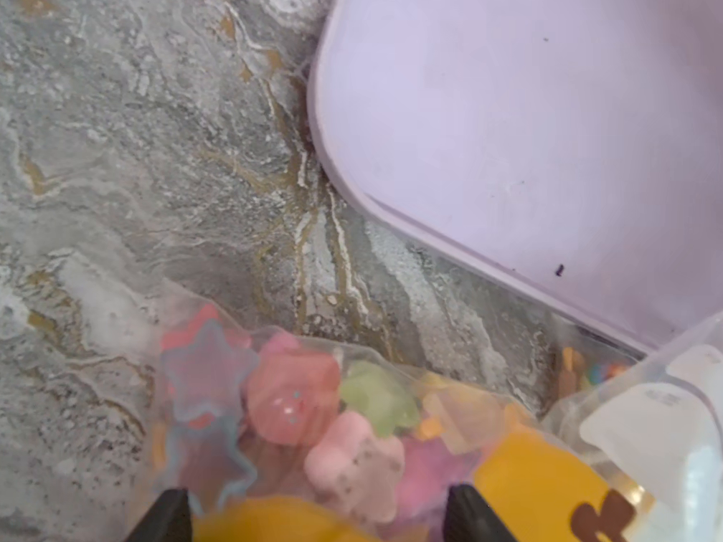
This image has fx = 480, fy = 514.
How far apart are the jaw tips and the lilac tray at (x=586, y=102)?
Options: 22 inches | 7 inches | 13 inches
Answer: 7 inches
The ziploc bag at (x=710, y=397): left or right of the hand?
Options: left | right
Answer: right
